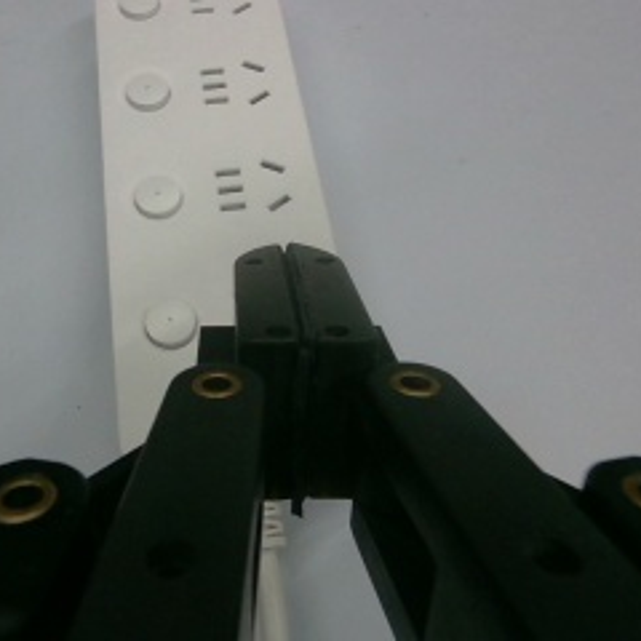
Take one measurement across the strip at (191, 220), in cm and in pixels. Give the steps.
Actual size ≈ 6.7 cm
Endpoints: (108, 225), (327, 213)
Apparent size = √((327 − 108)² + (225 − 213)²) = 219 px
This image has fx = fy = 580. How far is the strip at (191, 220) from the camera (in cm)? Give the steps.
Depth = focal length × actual size / apparent size = 580 × 6.7 / 219 = 17.7 cm
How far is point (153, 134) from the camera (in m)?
0.190
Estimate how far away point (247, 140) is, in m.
0.189
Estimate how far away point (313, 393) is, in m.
0.086
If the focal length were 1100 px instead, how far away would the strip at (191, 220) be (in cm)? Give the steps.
Depth = focal length × actual size / apparent size = 1100 × 6.7 / 219 = 33.7 cm
